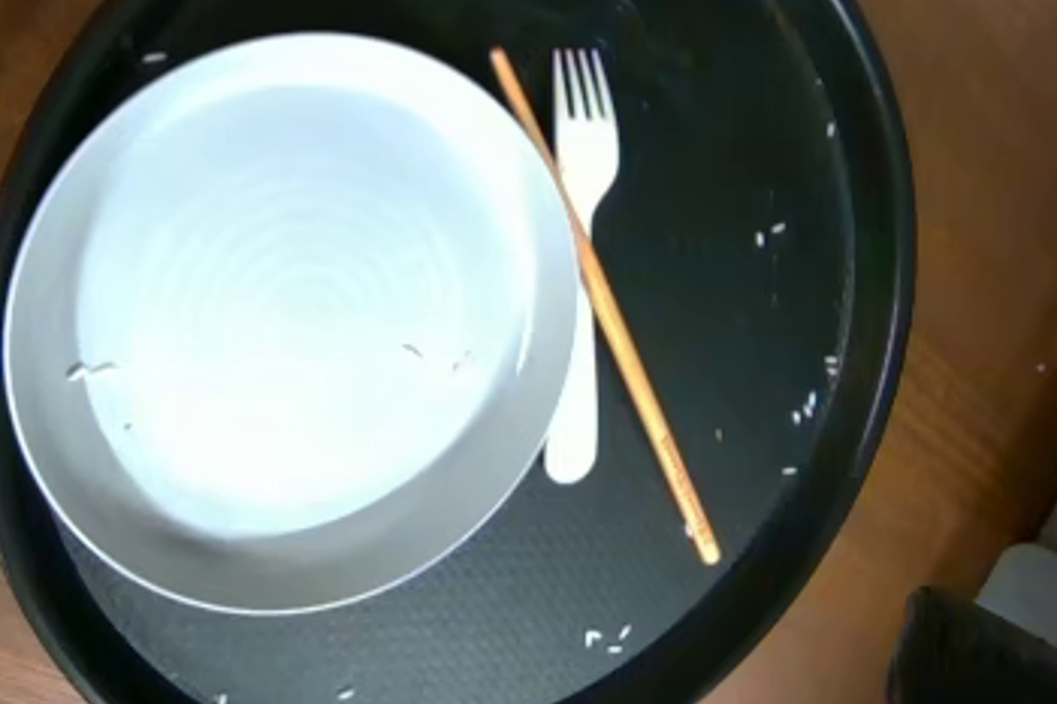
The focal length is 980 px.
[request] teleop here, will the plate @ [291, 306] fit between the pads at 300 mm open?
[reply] yep
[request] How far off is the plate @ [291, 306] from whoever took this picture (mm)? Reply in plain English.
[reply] The range from the camera to the plate @ [291, 306] is 322 mm.
